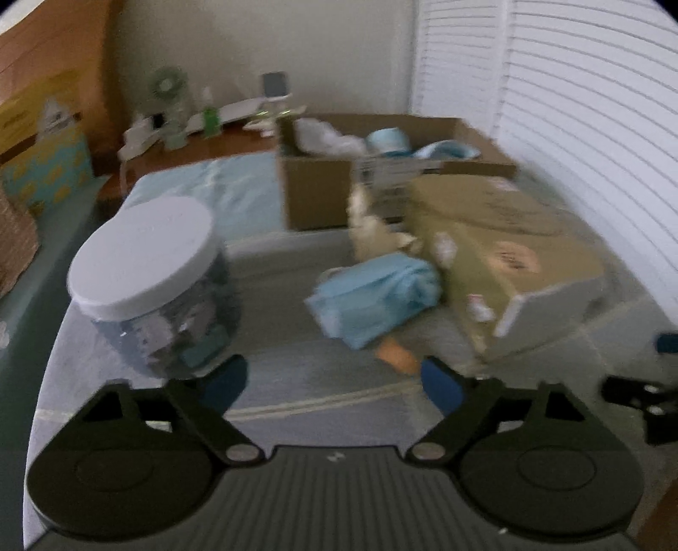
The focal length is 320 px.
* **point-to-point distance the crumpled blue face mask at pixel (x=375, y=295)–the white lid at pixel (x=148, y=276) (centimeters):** 12
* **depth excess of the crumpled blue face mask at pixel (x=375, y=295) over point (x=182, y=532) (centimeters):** 14
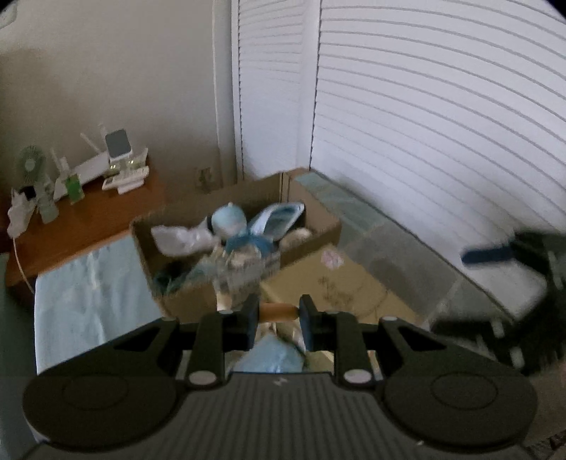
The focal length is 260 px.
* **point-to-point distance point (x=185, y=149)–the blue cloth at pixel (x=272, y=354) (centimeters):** 85
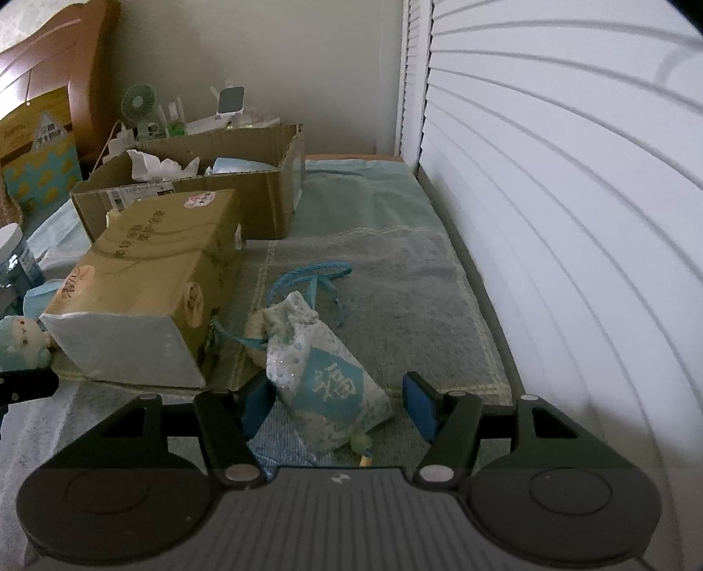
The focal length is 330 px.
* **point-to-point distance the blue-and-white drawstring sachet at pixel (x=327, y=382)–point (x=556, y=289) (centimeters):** 12
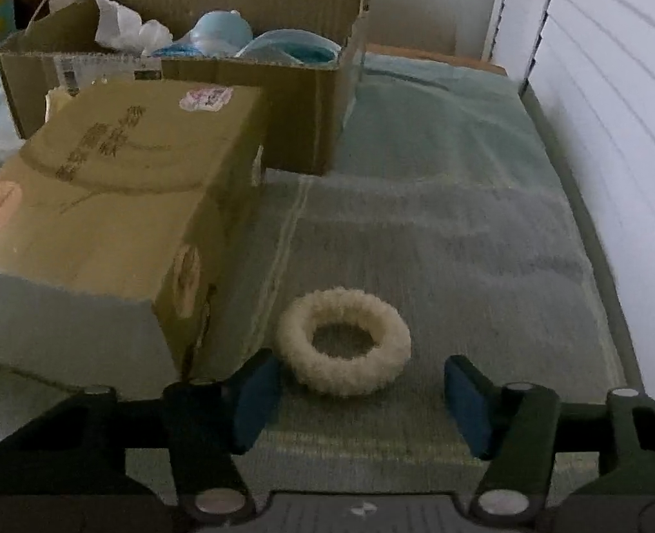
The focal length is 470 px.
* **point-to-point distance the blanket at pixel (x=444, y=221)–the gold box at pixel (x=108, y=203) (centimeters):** 15
